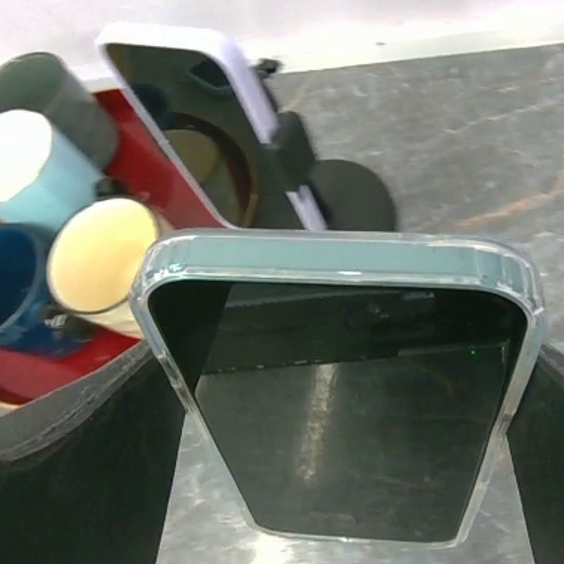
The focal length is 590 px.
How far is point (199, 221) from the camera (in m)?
0.499
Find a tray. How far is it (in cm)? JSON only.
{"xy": [5, 378], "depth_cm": 48.1}
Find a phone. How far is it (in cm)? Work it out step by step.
Position in the image: (349, 367)
Opposite edges: (167, 373), (521, 396)
Apparent size = √((521 - 167)² + (396 - 373)²) = 355 px
Real size ≈ 7.7 cm
Depth = focal length × real size / apparent size = 590 × 7.7 / 355 = 12.8 cm
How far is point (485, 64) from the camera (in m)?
0.495
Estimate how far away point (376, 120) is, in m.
0.499
